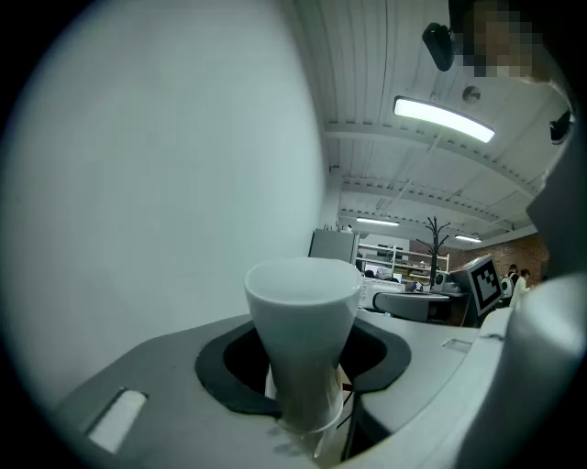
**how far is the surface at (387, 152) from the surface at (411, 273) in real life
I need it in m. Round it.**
3.4

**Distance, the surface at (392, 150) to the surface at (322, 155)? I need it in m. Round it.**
1.1

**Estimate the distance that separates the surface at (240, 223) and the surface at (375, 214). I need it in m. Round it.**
4.3

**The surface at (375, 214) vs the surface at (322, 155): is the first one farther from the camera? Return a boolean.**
True

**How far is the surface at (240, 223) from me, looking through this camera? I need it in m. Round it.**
0.5

